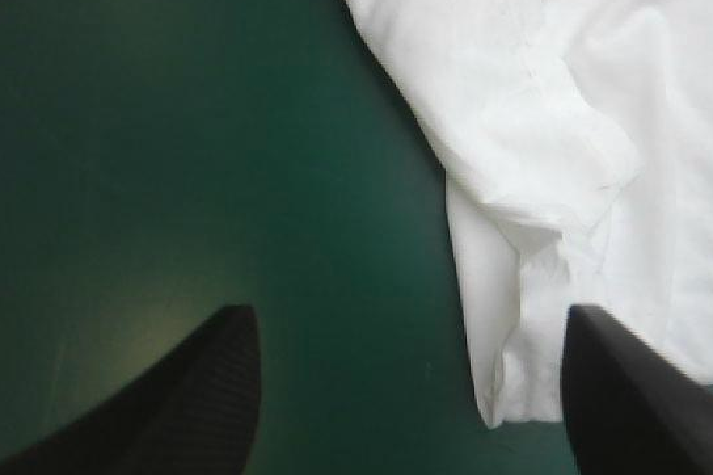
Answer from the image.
Operator: how much do we translate the arm in the plane perpendicular to the gripper's axis to target the T-shirt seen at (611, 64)
No need to be exact.
Robot: right 10 centimetres, up 1 centimetre
Operator: How far forward is the T-shirt, measured from the fingertips along where the gripper points? No need to be exact.
Robot: about 23 centimetres
